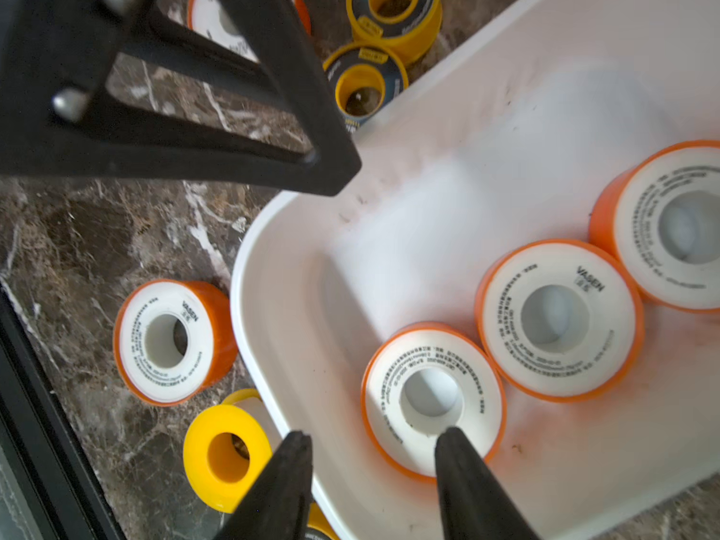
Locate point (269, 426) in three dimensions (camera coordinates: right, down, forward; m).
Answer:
(-0.052, 0.085, 0.191)

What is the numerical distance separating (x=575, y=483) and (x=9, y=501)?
14.78 inches

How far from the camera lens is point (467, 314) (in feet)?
0.589

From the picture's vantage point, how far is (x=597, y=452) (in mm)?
127

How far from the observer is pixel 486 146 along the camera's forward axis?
17.8 cm

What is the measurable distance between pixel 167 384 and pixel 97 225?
130 mm

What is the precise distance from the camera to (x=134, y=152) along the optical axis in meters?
0.071

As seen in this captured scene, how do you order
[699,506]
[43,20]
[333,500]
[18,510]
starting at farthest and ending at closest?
1. [18,510]
2. [699,506]
3. [333,500]
4. [43,20]

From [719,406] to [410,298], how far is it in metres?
0.129

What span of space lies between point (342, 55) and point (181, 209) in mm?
145

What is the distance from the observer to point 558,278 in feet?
0.486

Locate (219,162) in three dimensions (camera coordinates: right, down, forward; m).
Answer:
(-0.035, -0.026, 0.082)

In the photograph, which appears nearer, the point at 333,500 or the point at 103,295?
the point at 333,500

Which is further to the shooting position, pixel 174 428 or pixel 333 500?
pixel 174 428

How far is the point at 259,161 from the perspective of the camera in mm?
87

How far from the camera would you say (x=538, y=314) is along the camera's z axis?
16.9 centimetres

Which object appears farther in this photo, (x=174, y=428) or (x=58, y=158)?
(x=174, y=428)

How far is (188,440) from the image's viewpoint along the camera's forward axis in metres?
0.194

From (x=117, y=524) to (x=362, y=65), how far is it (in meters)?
0.330

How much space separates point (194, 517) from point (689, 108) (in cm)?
37.0

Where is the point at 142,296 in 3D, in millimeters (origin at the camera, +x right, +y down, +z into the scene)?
(-135, 15, 206)

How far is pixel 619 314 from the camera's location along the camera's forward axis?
5.60 inches

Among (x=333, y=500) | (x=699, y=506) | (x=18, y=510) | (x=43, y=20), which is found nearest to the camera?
(x=43, y=20)
